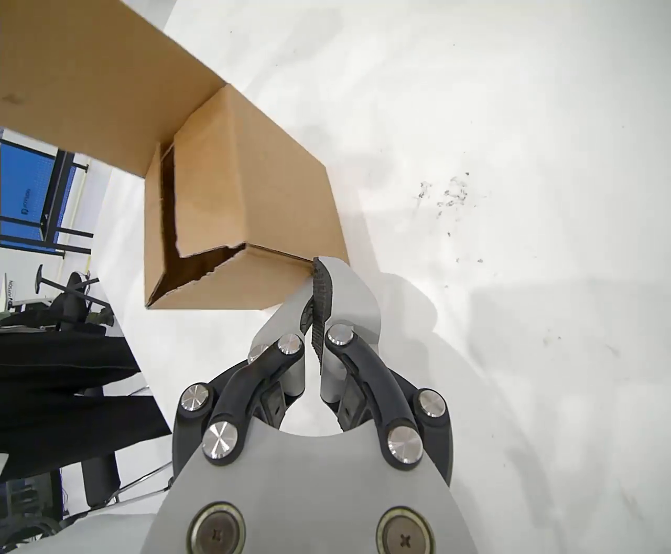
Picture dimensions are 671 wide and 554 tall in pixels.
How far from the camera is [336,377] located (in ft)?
0.278

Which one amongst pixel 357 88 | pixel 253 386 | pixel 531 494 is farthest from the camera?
pixel 357 88

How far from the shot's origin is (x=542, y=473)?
0.298ft

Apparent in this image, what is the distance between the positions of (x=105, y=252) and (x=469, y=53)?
1.798 feet

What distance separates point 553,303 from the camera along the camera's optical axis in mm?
97

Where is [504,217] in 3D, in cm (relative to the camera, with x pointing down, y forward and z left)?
(-2.4, 11.2, -8.5)

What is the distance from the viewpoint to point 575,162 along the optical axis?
97 millimetres

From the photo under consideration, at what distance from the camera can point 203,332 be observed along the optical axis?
0.234 m

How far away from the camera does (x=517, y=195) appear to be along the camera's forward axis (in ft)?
0.359

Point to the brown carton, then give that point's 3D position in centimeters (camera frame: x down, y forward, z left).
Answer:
[250, 173], at (-4.0, 10.5, 3.0)

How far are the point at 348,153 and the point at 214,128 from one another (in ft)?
0.287

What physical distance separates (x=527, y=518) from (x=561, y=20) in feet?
0.743

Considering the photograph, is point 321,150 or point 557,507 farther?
point 321,150

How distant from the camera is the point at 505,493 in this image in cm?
9.7

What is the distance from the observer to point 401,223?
141mm

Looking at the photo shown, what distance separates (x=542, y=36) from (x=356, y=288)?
0.157m

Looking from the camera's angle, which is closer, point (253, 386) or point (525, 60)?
point (253, 386)

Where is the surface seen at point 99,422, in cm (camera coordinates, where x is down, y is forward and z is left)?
(39.5, 62.5, 57.1)
